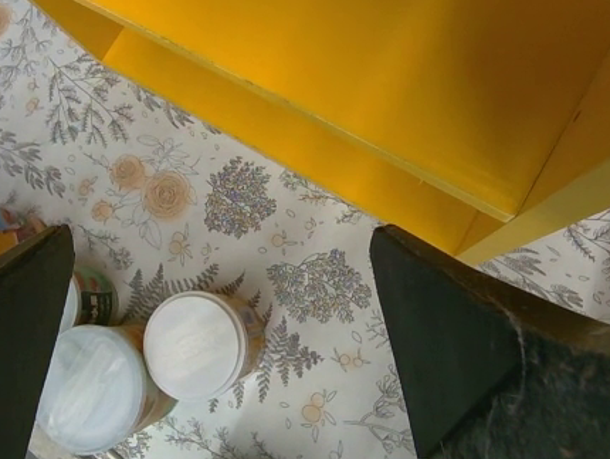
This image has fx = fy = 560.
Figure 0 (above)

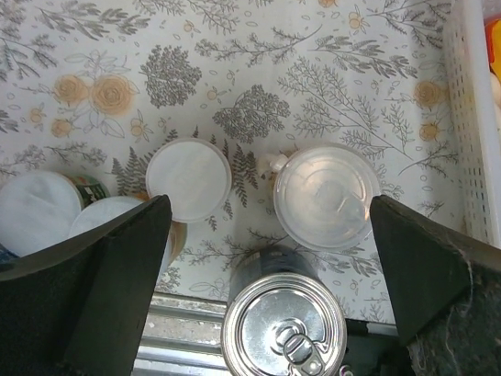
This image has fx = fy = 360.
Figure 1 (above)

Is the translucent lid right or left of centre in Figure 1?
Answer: Right
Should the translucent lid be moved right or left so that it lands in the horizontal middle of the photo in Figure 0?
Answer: Right
